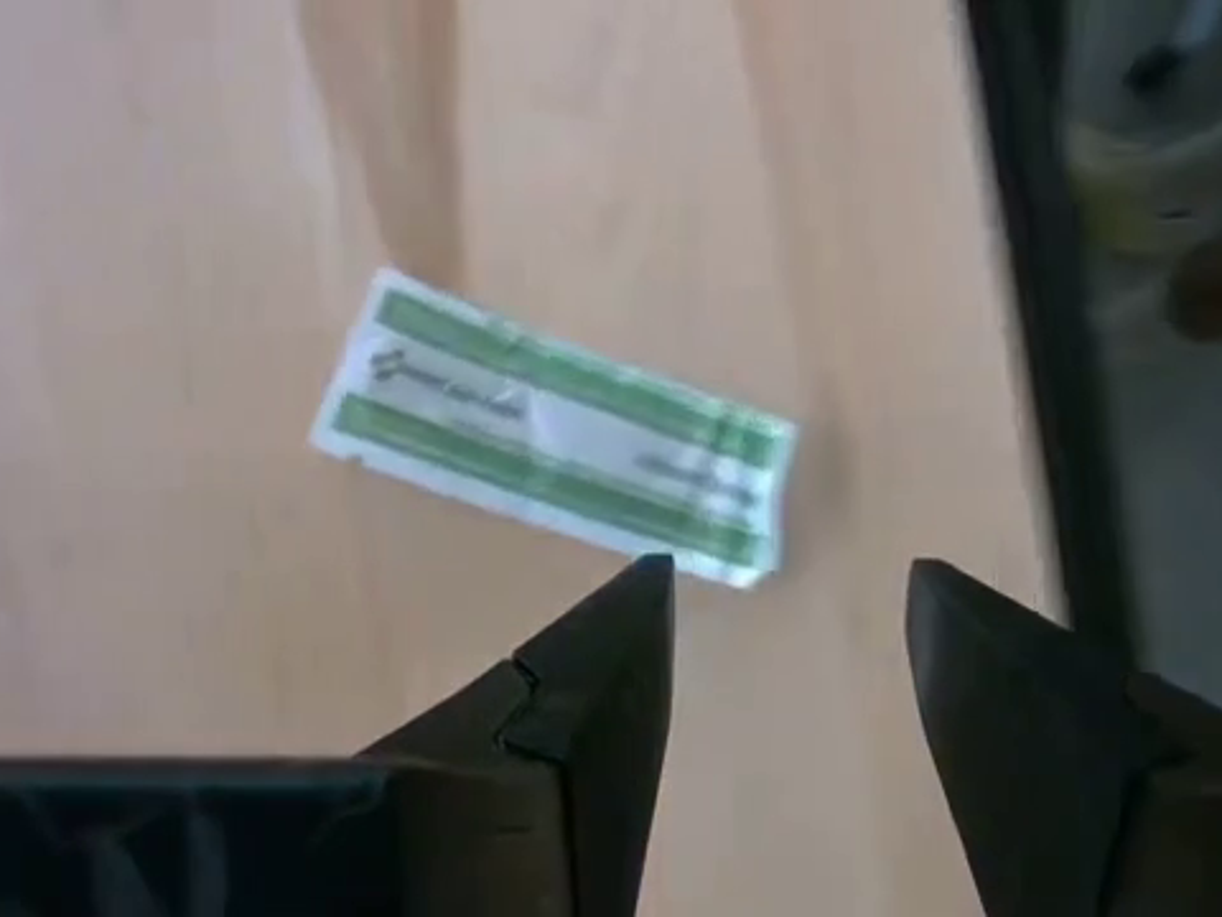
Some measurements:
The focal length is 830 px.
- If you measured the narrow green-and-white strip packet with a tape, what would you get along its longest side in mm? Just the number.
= 89
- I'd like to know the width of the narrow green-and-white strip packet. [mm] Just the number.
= 34
